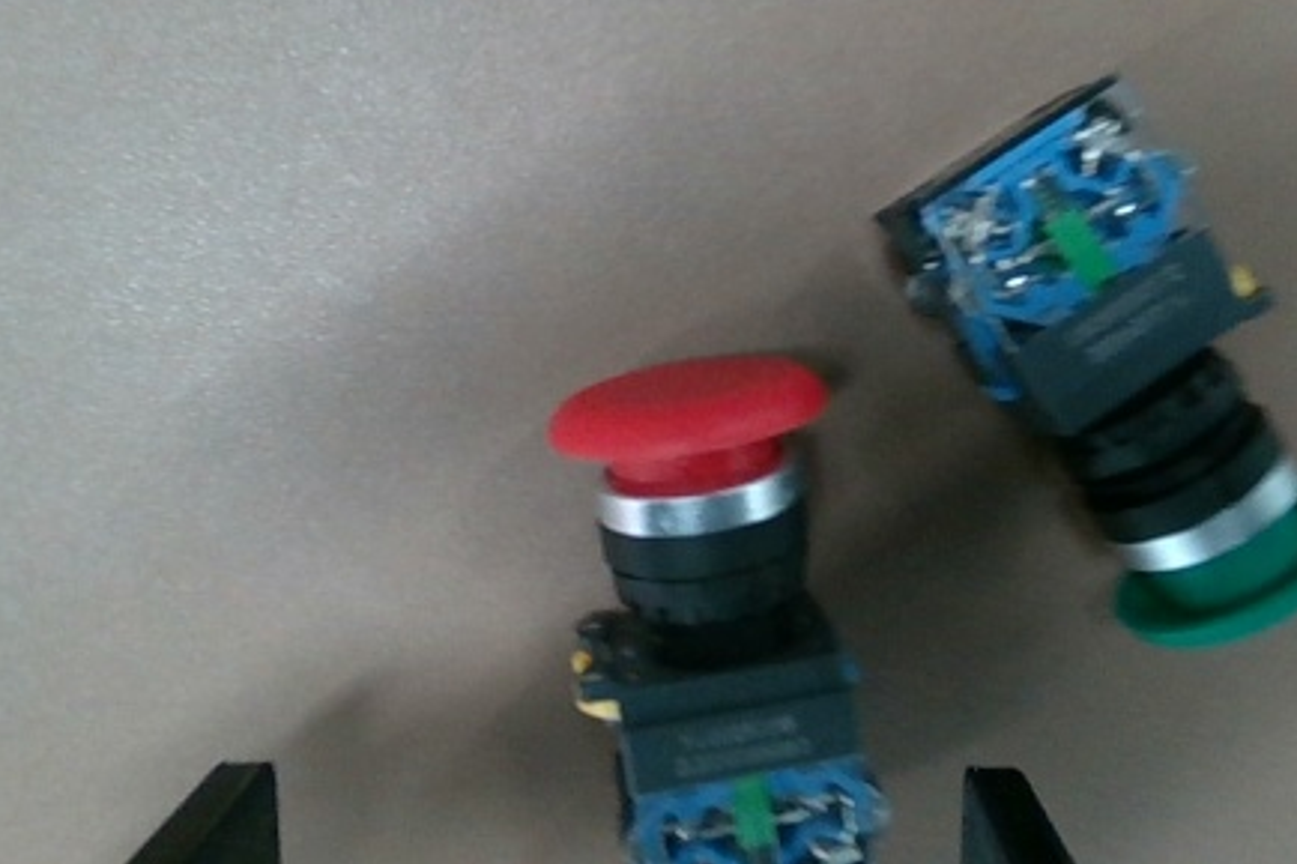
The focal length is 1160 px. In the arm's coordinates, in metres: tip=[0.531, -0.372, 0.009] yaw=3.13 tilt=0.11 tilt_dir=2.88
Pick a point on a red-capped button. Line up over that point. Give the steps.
Red-capped button: at (712, 653)
Going straight down, the gripper lands at: (623, 791)
Gap right in the picture ≈ 0.013 m
Gap up in the picture ≈ 0.021 m
Picture right, in the arm's axes = (cos(yaw), sin(yaw)) = (cos(3.13), sin(3.13)) = (-1.000, 0.012)
Picture up, in the arm's axes = (-sin(yaw), cos(yaw)) = (-0.012, -1.000)
Move = gap right × picture right + gap up × picture up = 0.013 × (-1.000, 0.012) + 0.021 × (-0.012, -1.000) = (-0.013, -0.021) m
New position = tip + move = (0.531, -0.372) + (-0.013, -0.021) = (0.518, -0.393) m
Distance to move = √((-0.013)² + (-0.021)²) = 0.025 m
Lined up before moving (within 0.02 m)? 0.025 ≥ 0.02, so no
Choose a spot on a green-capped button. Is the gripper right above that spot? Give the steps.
Green-capped button: at (1134, 387)
Going straight down, the gripper lands at: (623, 791)
Gap right in the picture ≈ 0.069 m
Gap up in the picture ≈ 0.057 m
Picture right, in the arm's axes = (cos(yaw), sin(yaw)) = (cos(3.13), sin(3.13)) = (-1.000, 0.012)
Picture up, in the arm's axes = (-sin(yaw), cos(yaw)) = (-0.012, -1.000)
Move = gap right × picture right + gap up × picture up = 0.069 × (-1.000, 0.012) + 0.057 × (-0.012, -1.000) = (-0.070, -0.056) m
New position = tip + move = (0.531, -0.372) + (-0.070, -0.056) = (0.461, -0.428) m
Distance to move = √((-0.070)² + (-0.056)²) = 0.090 m
Lined up (within 0.02 m)? 0.090 ≥ 0.02, so no
